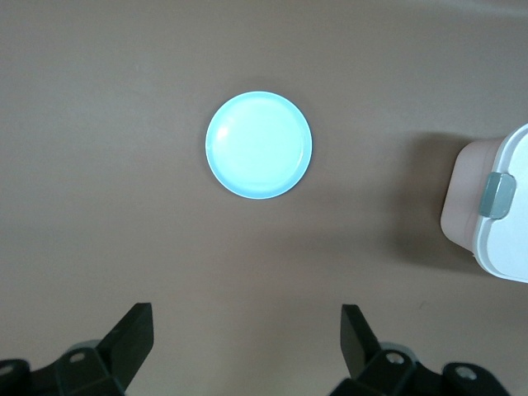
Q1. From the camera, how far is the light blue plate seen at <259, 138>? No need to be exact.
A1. 57 cm

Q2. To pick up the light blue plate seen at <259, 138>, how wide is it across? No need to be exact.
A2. 18 cm

